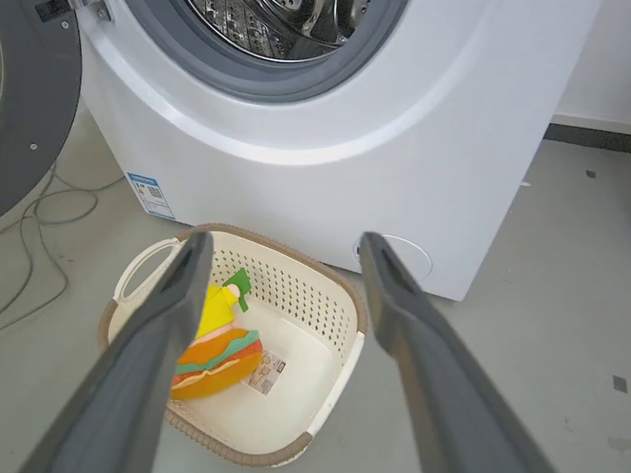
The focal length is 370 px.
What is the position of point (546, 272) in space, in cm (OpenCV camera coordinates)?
(38.2, 5.9, 64.9)

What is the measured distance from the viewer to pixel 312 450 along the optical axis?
1.590ft

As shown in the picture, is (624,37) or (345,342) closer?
(345,342)

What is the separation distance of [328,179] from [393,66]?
0.532 ft

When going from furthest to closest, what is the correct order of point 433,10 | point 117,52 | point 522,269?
point 522,269
point 117,52
point 433,10

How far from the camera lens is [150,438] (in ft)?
0.215

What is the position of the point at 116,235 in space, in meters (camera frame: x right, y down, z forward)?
(-0.424, -0.003, 0.745)

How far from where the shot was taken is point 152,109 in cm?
50.0

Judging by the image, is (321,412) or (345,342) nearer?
(321,412)

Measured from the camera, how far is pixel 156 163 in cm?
59.2

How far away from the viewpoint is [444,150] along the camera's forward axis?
1.296 feet

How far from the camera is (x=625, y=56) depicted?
0.701 meters

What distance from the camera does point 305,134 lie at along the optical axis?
46.0 centimetres

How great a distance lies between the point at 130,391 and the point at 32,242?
0.905 metres

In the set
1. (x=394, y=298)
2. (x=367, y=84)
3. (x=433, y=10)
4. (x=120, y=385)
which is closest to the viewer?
(x=120, y=385)

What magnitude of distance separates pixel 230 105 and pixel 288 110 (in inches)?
3.35

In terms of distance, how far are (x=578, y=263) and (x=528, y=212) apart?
12.3 cm

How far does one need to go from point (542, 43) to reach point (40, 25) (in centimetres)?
49.8

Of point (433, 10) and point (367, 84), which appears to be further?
point (367, 84)

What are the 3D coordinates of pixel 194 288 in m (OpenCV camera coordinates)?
(-0.030, 0.013, 0.089)

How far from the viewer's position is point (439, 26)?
0.325m

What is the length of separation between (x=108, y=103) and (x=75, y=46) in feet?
0.384

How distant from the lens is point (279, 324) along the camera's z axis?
58.4 cm
